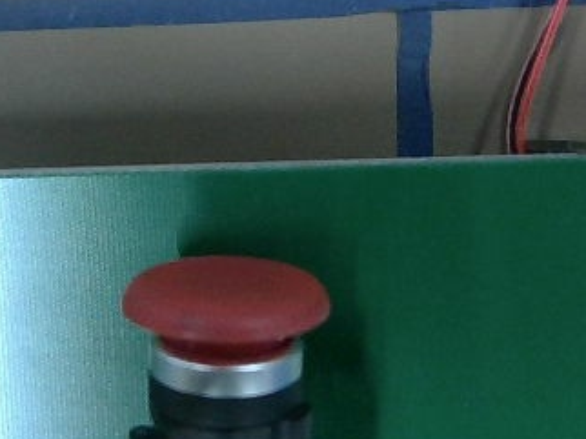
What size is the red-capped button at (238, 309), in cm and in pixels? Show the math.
Physical size ≈ 4.0 cm
Opposite edges: (124, 309), (328, 309)
Size in the image = 328 − 124 = 204 px
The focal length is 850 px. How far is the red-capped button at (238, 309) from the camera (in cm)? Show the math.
Depth = focal length × physical size / size in the image = 850 × 4.0 / 204 = 16.7 cm
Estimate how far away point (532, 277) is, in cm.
17.6
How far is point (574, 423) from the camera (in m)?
0.177
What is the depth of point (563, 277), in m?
0.175
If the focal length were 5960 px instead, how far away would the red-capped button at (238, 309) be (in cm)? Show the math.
Depth = focal length × physical size / size in the image = 5960 × 4.0 / 204 = 116.9 cm
